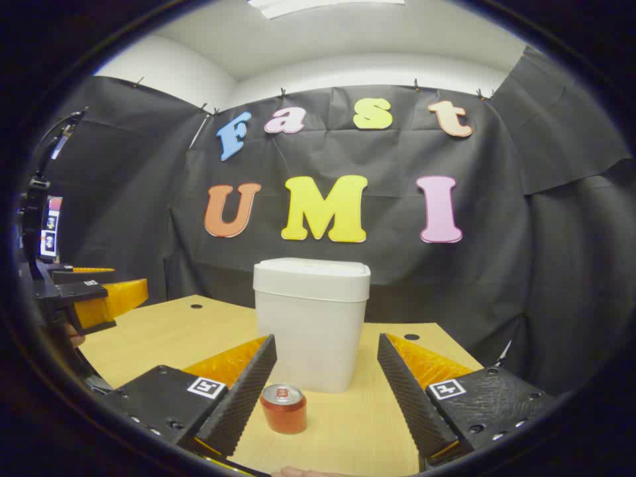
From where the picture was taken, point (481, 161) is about 63.6 cm away.
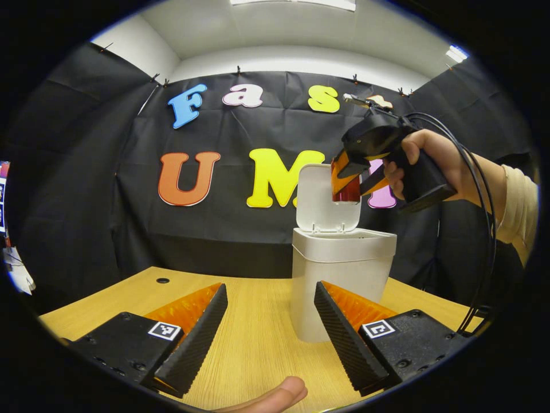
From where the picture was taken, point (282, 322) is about 37.4 cm away.
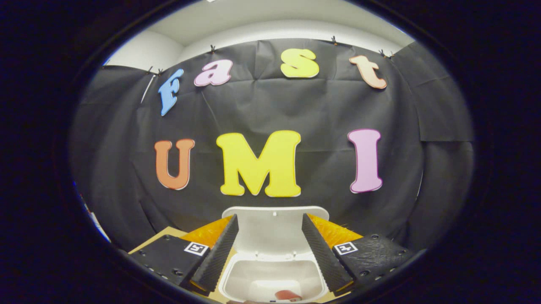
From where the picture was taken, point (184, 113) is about 55.3 cm away.
